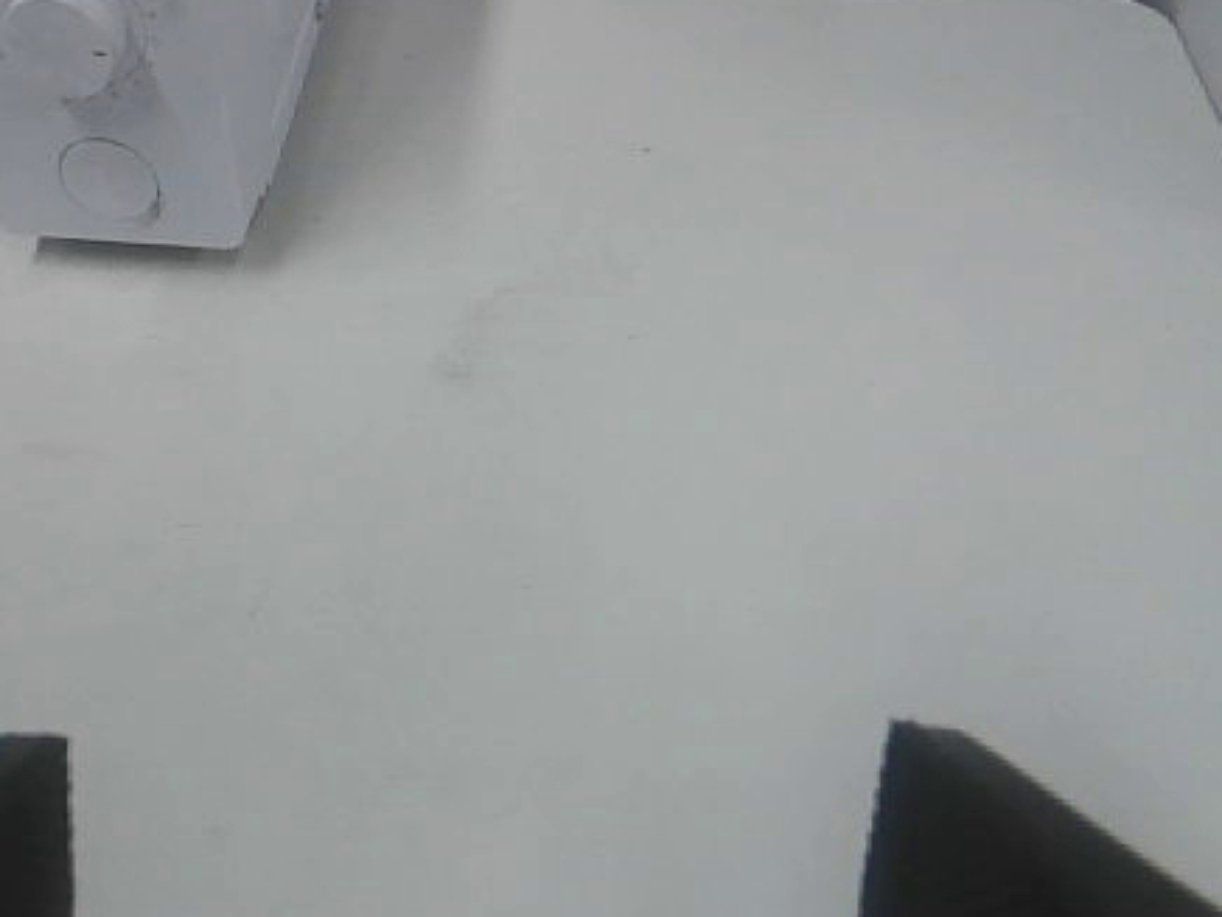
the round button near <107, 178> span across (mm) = 35
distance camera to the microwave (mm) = 443
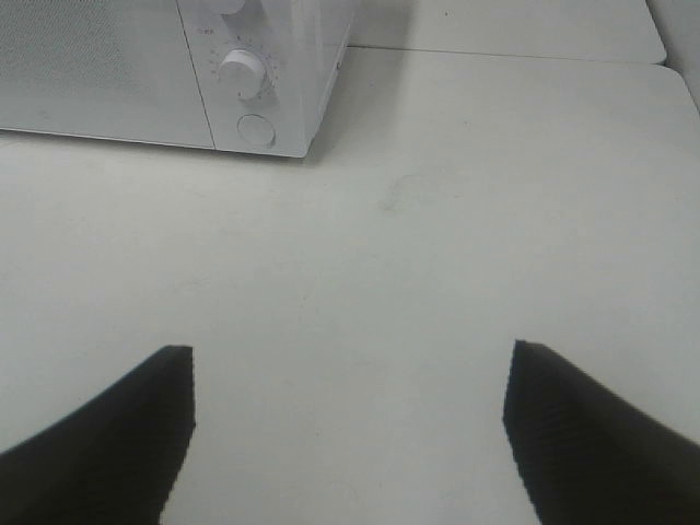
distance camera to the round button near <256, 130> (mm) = 515
